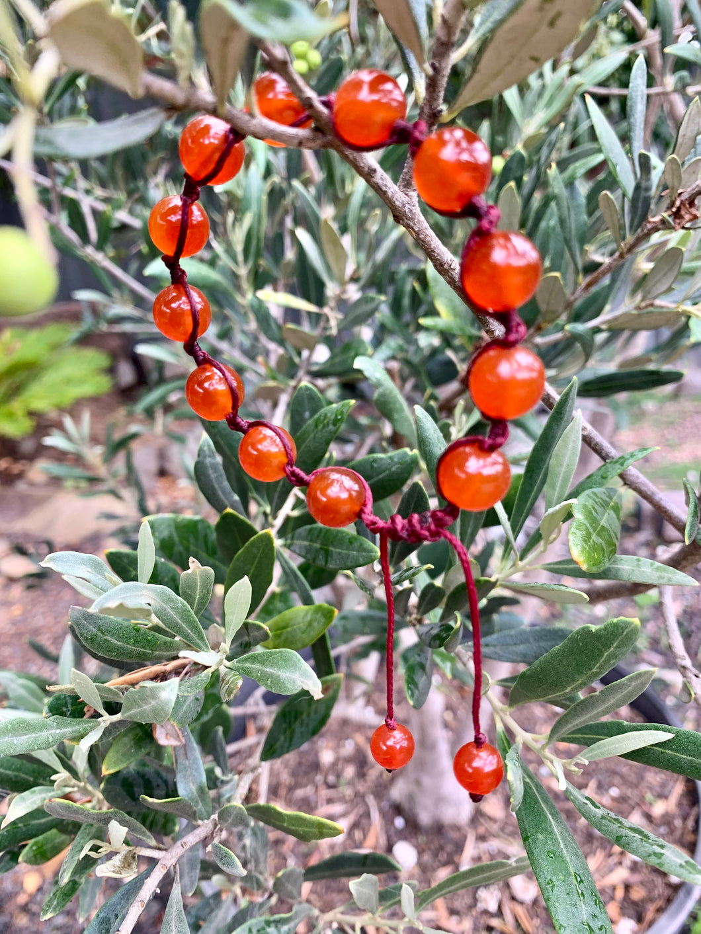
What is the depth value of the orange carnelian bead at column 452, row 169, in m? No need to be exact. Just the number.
0.10
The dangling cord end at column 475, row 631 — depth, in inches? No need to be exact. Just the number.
5
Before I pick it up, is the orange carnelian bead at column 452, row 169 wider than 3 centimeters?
no
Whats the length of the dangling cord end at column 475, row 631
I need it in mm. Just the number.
34
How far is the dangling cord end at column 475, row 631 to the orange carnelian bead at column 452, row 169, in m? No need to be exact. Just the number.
0.07
